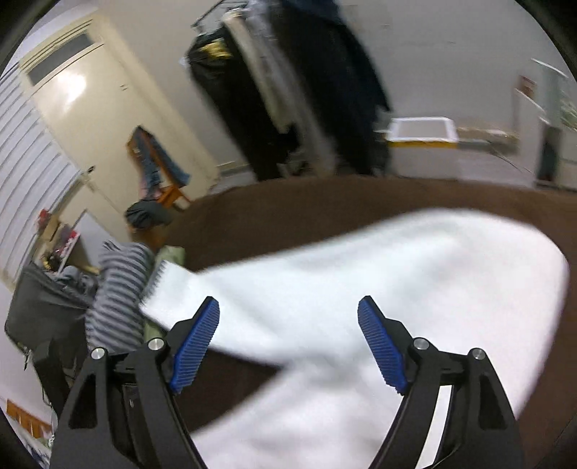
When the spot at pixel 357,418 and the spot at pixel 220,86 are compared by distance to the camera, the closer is the spot at pixel 357,418.
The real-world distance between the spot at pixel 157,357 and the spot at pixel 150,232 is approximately 131.8 cm.
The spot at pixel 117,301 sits 30.1 cm from the camera.
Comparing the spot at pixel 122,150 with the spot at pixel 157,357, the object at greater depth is the spot at pixel 122,150.
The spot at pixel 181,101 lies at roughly 135.9 cm from the camera.
